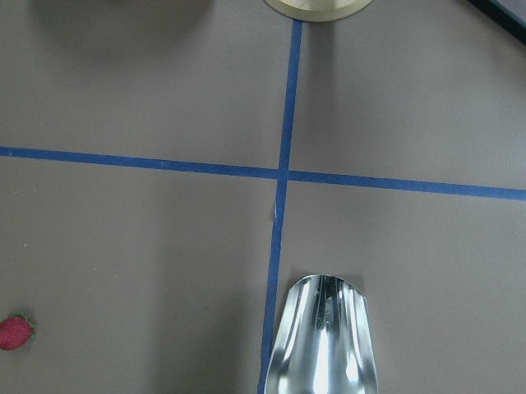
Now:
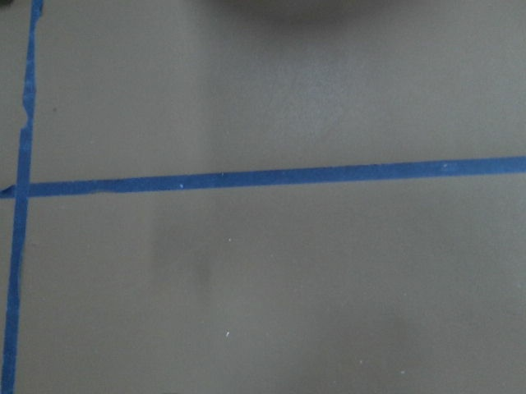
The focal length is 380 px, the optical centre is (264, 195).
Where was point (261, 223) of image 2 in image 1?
[53, 186]
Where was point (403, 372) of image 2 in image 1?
[115, 278]
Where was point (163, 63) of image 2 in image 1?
[9, 78]
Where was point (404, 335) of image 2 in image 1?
[120, 258]
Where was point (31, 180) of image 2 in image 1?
out of view
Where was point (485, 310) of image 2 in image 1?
[165, 250]
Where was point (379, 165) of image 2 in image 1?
[124, 160]
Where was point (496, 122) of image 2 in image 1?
[194, 144]
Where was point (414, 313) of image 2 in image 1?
[127, 248]
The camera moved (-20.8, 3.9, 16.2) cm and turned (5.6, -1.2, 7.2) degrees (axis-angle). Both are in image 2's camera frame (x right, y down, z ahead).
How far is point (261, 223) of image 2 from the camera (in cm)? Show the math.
Same point in image 1: (53, 186)
Lens distortion: small
Without the rotation = (53, 186) rotated by (-5.6, 1.2, -7.2) degrees = (65, 249)
Disparity in x = 65 − 261 = -196 px
Pixels from centre = 65 − 264 = -199 px
Depth = (focal length × move right − pixels from centre × move ahead) / disparity = (380 × (-20.8) − (-199) × 16.2) / (-196) = (-7904 − (-3223.8)) / (-196) = -4680.2 / (-196) = 23.9 cm
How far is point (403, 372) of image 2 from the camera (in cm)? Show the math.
Same point in image 1: (115, 278)
Lens distortion: small
Without the rotation = (115, 278) rotated by (-5.6, 1.2, -7.2) degrees = (134, 335)
Disparity in x = 134 − 403 = -269 px
Pixels from centre = 134 − 264 = -130 px
Depth = (focal length × move right − pixels from centre × move ahead) / disparity = (380 × (-20.8) − (-130) × 16.2) / (-269) = (-7904 − (-2106)) / (-269) = -5798 / (-269) = 21.6 cm
